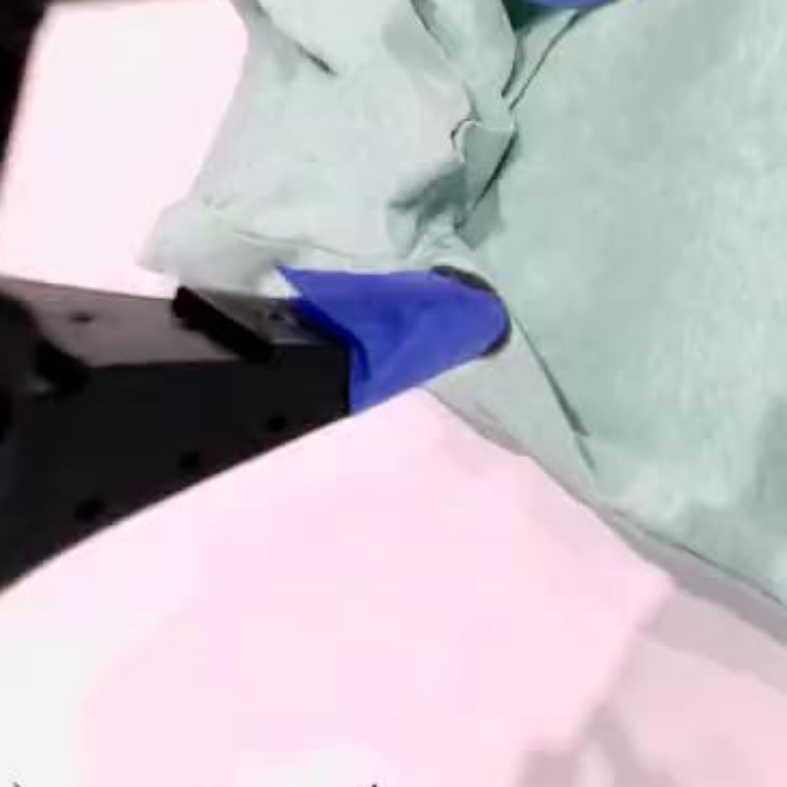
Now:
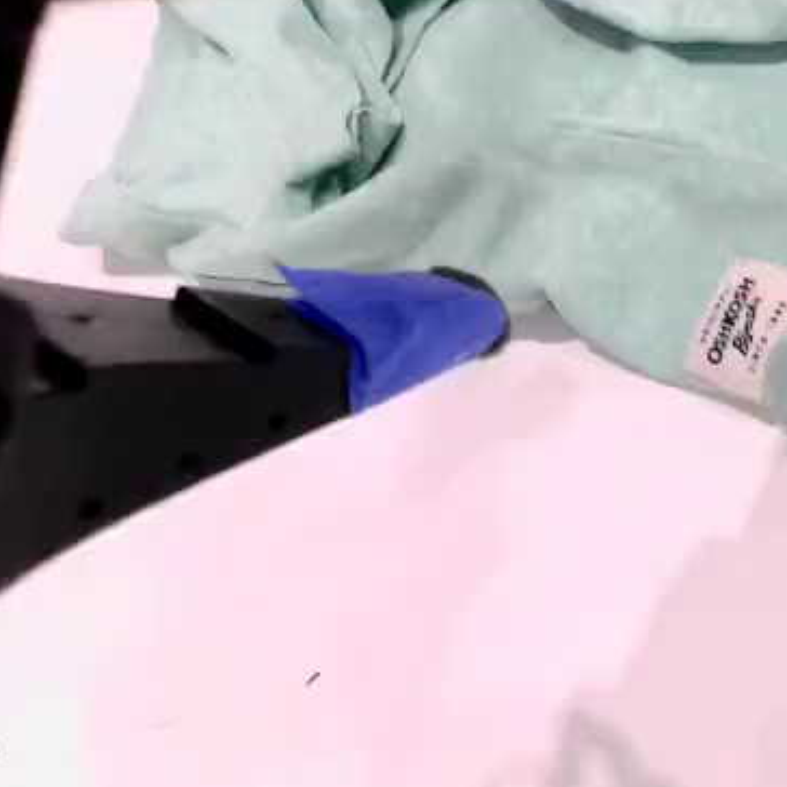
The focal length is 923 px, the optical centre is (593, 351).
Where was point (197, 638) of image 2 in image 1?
[256, 676]
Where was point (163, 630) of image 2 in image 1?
[219, 658]
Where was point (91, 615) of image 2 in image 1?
[144, 626]
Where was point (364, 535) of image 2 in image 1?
[460, 597]
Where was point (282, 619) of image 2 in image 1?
[353, 674]
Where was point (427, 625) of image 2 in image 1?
[522, 718]
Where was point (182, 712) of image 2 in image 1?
[228, 754]
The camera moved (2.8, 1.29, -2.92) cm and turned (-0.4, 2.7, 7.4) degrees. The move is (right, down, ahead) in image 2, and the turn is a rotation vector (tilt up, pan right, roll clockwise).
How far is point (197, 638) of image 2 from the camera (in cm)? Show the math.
In image 1: (256, 676)
Lens distortion: too large to triangulate
Estimated depth: about 28.5 cm
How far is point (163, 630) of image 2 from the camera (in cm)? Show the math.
In image 1: (219, 658)
Lens distortion: too large to triangulate
Estimated depth: about 29.5 cm
